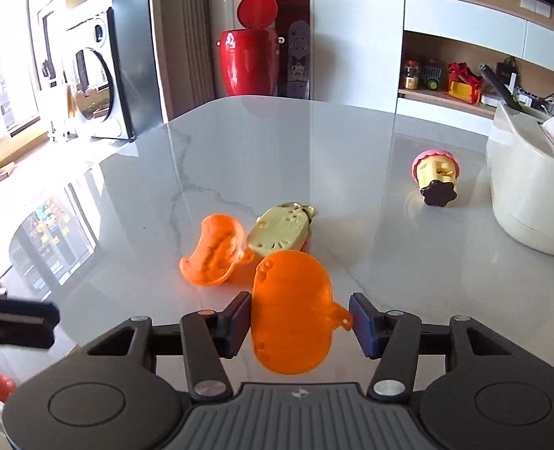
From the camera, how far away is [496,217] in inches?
10.09

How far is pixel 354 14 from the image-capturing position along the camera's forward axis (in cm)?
109.8

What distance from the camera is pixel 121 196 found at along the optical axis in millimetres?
340

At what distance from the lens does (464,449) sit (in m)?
0.03

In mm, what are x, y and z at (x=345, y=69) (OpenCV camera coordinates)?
(314, -742, 1285)

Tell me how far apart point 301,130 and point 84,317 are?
0.39m

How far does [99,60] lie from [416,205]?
1789 millimetres

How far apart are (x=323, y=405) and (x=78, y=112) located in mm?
2289

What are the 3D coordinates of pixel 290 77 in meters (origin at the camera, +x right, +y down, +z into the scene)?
(0.067, -0.829, 1.572)

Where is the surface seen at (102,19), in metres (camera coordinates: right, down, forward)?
(-0.957, -1.085, 1.143)

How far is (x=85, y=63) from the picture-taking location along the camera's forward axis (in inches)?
55.06

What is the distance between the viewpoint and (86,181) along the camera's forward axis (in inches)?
15.08

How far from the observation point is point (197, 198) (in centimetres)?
32.3

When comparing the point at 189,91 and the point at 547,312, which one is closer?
the point at 547,312

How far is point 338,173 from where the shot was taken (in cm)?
34.9

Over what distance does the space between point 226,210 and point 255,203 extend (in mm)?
30

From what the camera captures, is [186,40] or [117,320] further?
[186,40]

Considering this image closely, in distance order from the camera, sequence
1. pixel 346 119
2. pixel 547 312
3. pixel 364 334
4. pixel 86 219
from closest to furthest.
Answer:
pixel 364 334, pixel 547 312, pixel 86 219, pixel 346 119

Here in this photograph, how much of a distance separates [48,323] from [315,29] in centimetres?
150.2

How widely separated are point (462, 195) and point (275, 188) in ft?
0.71

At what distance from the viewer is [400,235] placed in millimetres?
259

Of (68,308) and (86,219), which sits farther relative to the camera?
(86,219)

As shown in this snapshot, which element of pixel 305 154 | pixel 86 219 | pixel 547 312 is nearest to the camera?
pixel 547 312
